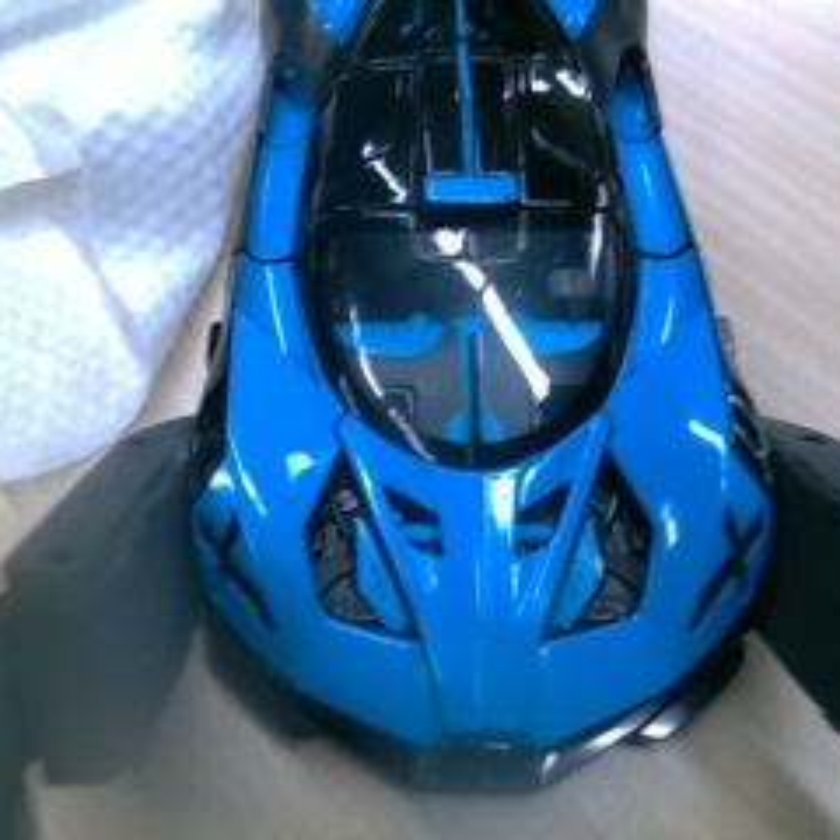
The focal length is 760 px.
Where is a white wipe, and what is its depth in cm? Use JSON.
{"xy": [36, 169], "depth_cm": 12.9}
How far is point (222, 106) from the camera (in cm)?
12.9
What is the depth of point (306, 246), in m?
0.093
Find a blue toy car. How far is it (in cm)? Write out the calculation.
Pixel: (484, 477)
Edge pixels: (208, 393), (743, 393)
Apparent span = 743 - 208 = 535 px
Physical span ~ 5.7 cm
Distance from the camera = focal length * physical span / apparent span = 760 * 5.7 / 535 = 8.1 cm
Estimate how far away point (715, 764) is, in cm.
9.2
